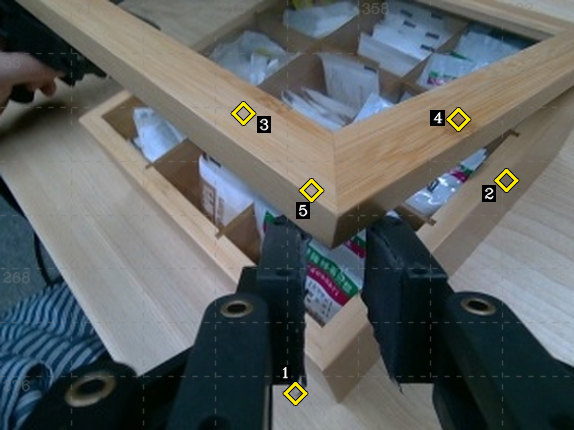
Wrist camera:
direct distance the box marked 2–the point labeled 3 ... 14.2 cm
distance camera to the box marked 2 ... 18.7 cm
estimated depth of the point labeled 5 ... 8.7 cm
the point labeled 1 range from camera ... 21.0 cm
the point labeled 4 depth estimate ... 12.7 cm
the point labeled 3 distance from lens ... 11.6 cm
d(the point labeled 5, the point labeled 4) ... 7.0 cm
